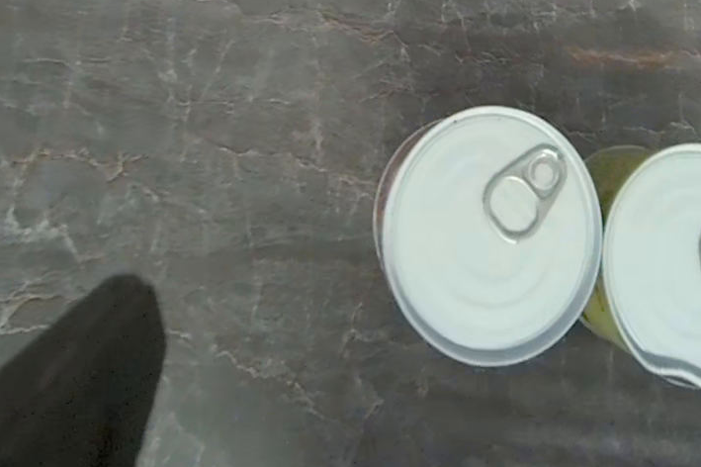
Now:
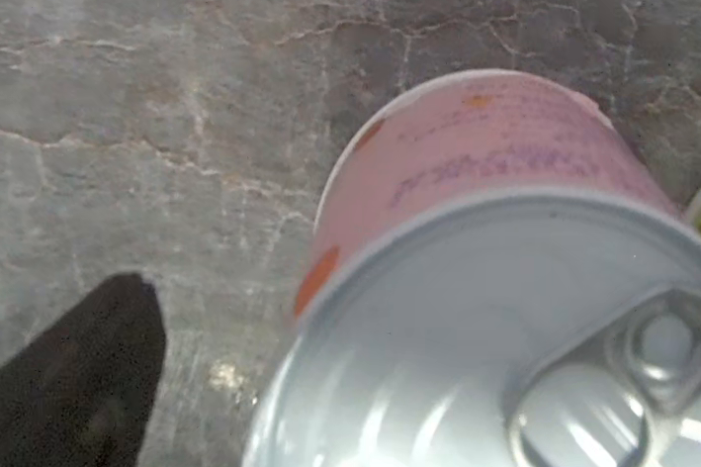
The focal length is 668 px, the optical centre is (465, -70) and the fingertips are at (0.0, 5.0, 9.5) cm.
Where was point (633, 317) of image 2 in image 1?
[529, 159]
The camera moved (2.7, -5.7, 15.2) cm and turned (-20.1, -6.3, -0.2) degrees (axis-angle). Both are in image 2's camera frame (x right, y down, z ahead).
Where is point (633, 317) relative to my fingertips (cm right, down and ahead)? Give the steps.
In image 1: (529, 159)
Lens distortion: small
Corrected for the turn = (529, 159) rotated by (20.1, 6.3, 0.2) degrees = (599, -82)
Parallax in y = -82 - 317 = -399 px
Pixels from centre = -82 - (-70) = -12 px
Depth = (focal length · move down - pixels from centre · move ahead) / parallax = (668 · (-5.7) - (-12) · 15.2) / (-399) = (-3807.6 - (-182.4)) / (-399) = -3625.2 / (-399) = 9.1 cm
Right of the camera ≈ 2.3 cm
Down from the camera ≈ 4.9 cm
From the fingertips = (right, down, depth) - fingertips = (2.3, 4.9, 9.1) - (0.0, 5.0, 9.5) = (2.3, -0.1, -0.4) cm
Between the fingers? maybe
